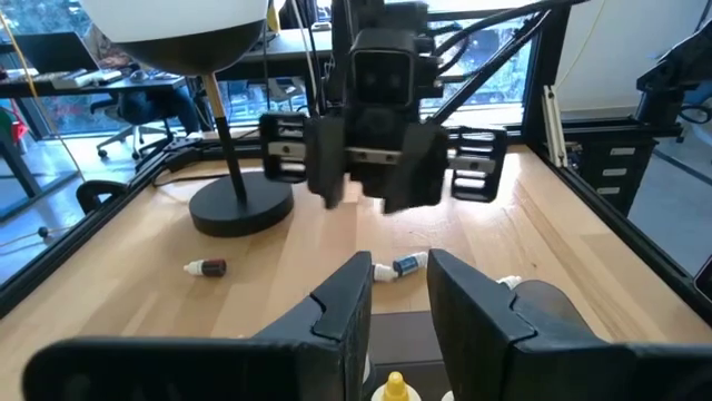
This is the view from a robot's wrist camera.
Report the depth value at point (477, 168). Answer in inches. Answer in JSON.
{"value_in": 10.5}
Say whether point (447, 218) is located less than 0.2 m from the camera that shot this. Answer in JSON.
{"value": false}
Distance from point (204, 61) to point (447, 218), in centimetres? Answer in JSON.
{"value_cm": 37.1}
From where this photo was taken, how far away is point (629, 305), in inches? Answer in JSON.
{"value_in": 14.3}
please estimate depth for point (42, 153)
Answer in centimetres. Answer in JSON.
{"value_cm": 341.2}
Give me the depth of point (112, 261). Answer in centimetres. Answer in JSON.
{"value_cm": 47.5}
